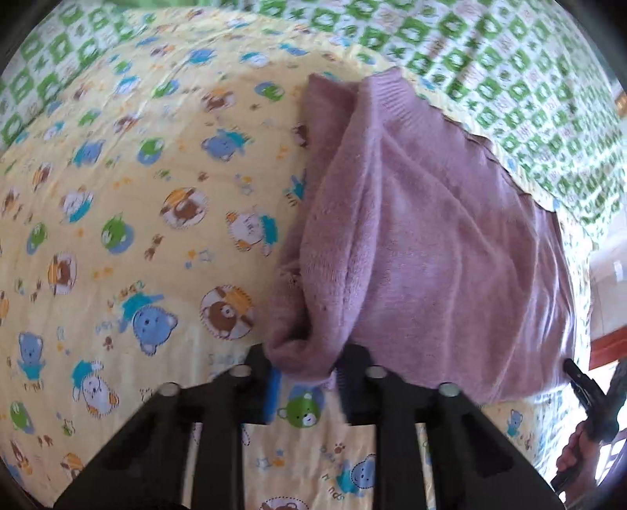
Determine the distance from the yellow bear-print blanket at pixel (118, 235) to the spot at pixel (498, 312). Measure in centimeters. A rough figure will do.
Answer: 30cm
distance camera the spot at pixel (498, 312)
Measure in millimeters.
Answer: 156mm
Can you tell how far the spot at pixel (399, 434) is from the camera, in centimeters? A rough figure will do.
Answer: 5cm
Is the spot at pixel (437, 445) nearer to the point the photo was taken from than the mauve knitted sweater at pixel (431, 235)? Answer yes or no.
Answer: yes
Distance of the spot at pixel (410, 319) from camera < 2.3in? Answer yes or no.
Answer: no
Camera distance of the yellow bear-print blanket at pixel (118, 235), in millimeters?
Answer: 125mm
